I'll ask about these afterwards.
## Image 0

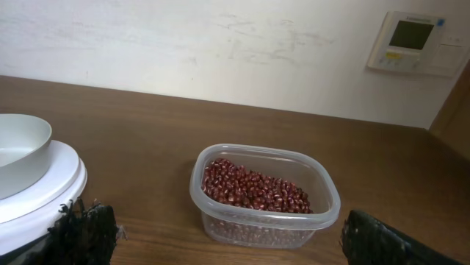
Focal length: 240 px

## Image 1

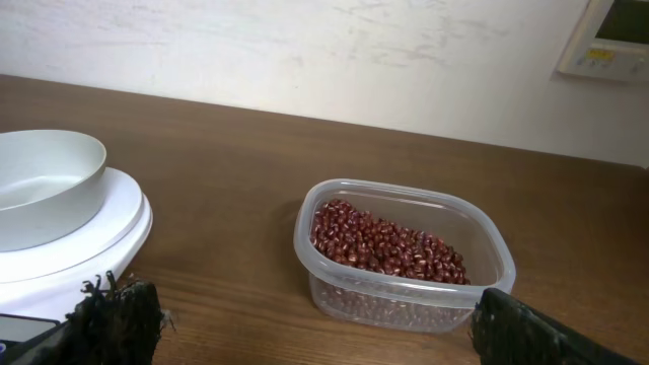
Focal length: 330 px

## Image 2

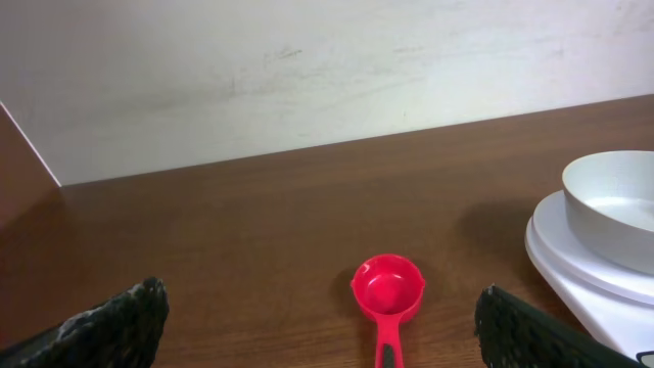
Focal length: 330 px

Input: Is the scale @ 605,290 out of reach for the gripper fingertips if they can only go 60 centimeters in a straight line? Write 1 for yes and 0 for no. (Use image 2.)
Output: 0
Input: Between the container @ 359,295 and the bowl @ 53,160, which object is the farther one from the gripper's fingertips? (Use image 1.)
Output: the bowl
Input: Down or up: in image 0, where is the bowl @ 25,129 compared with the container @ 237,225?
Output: up
